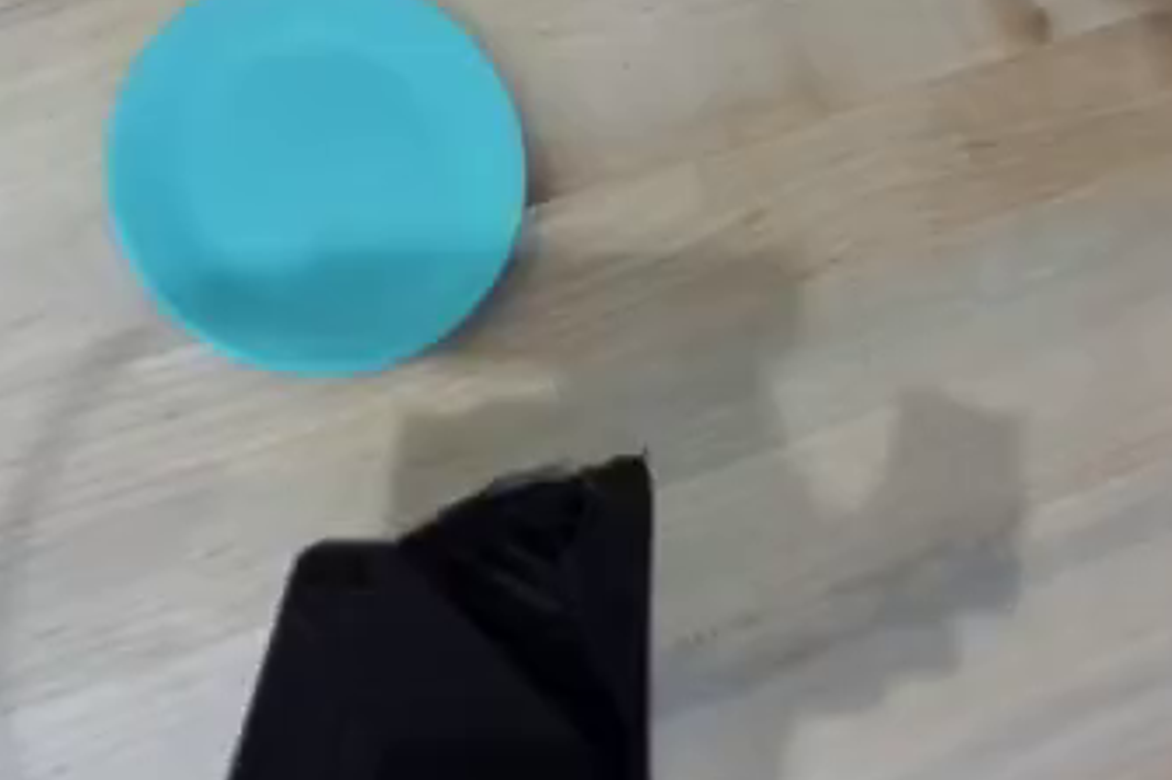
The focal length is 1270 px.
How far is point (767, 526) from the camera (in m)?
0.388
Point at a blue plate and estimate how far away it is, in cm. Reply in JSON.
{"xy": [316, 127], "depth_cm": 36.3}
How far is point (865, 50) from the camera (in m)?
0.391
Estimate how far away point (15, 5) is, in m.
0.355
